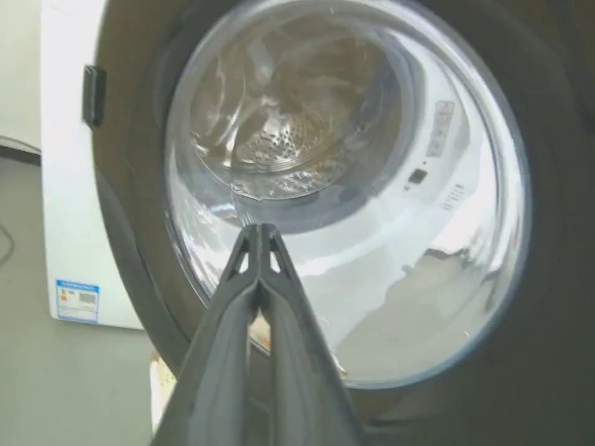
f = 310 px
Can you tell how far the spot at 266,80 is from the camera?
A: 104 millimeters
B: 199 millimeters
C: 380 millimeters
D: 54 millimeters
Answer: C
Is the distance from the camera to the spot at 69,55 smaller than the distance from the camera to the spot at 12,168?
A: Yes
B: No
Answer: A
Depth of the spot at 92,384 from the viewer?
A: 492 millimeters
B: 921 millimeters
Answer: A
How much distance separates the camera from the spot at 282,112?
A: 88 millimeters
B: 191 millimeters
C: 414 millimeters
Answer: C
Work out how far the spot at 295,124 is from the camera's viewpoint.
A: 204 millimeters
B: 426 millimeters
Answer: B
i need the depth for the spot at 272,157
A: 448 millimeters
B: 227 millimeters
Answer: A
Tell me how far it is between the spot at 69,55 and the spot at 282,112.
A: 254 millimeters
B: 502 millimeters
C: 357 millimeters
Answer: A
